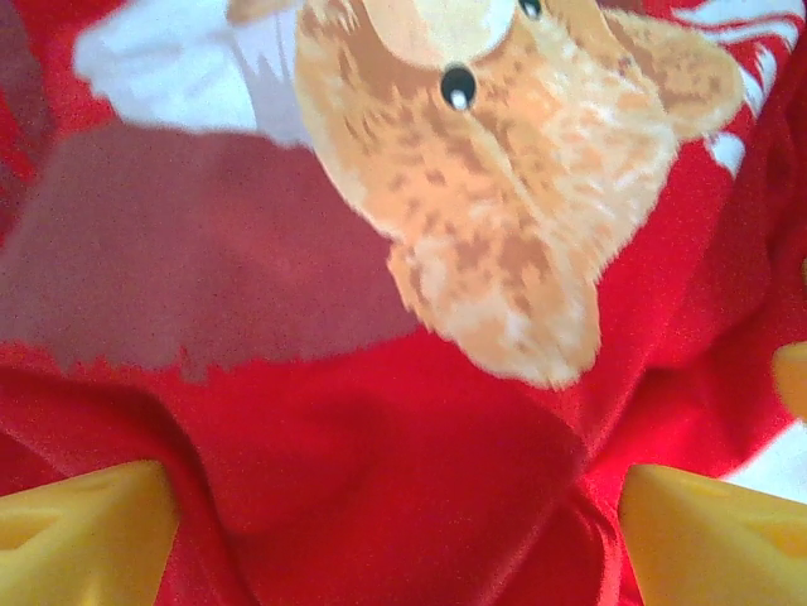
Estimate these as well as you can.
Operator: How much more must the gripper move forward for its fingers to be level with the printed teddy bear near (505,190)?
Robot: 3.9 cm
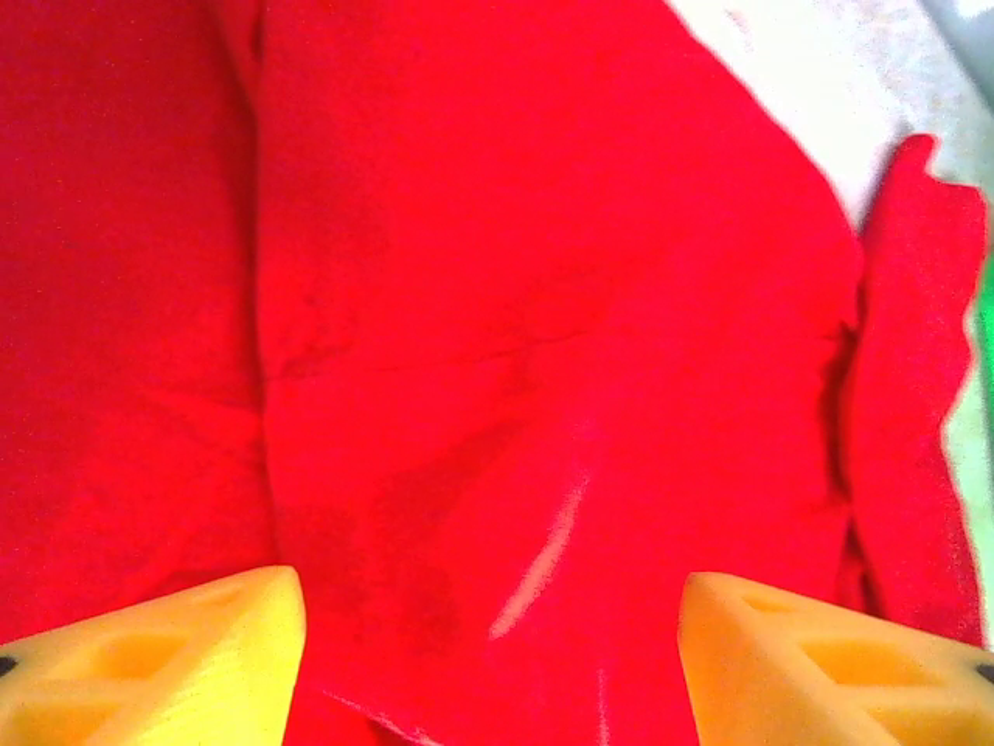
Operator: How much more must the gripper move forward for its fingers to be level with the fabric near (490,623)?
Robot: 5.7 cm
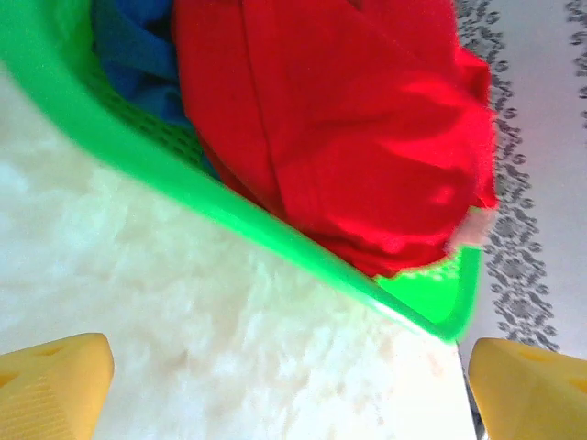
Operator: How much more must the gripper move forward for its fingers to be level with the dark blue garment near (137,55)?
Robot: 13.2 cm
